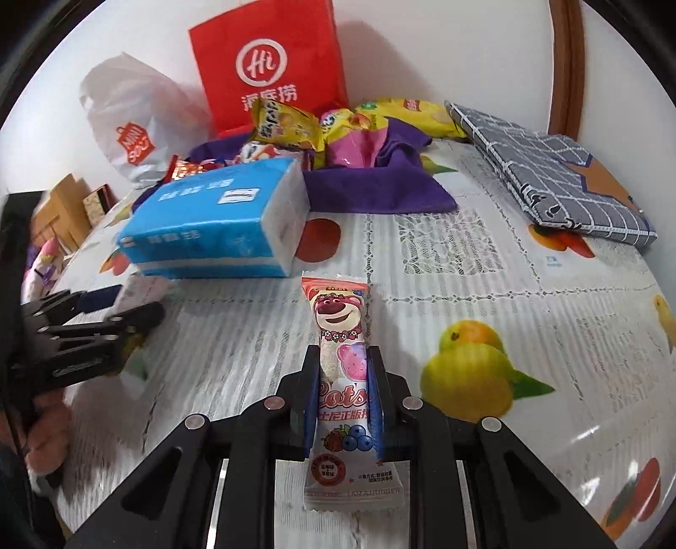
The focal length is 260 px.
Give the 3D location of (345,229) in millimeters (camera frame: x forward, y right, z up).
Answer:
(206, 1, 46)

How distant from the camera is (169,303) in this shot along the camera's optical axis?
177 millimetres

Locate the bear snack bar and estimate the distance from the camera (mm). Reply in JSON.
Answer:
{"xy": [342, 363], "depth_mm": 103}

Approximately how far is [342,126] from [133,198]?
1.471ft

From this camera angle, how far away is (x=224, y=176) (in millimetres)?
170

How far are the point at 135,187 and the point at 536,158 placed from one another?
745 mm

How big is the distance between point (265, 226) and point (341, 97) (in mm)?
316

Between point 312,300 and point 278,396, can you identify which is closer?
point 278,396

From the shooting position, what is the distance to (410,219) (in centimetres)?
20.8

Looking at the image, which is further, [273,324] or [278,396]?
[273,324]

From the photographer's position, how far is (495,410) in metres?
0.102

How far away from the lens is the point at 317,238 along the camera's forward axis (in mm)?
203

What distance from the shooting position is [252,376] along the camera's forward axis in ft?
0.430

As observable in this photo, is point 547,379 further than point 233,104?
No

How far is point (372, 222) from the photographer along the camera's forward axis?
0.686 feet

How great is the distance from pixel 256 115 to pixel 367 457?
27.9 cm

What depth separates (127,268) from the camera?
0.221 metres

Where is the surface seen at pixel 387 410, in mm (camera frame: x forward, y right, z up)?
(74, 14, -38)
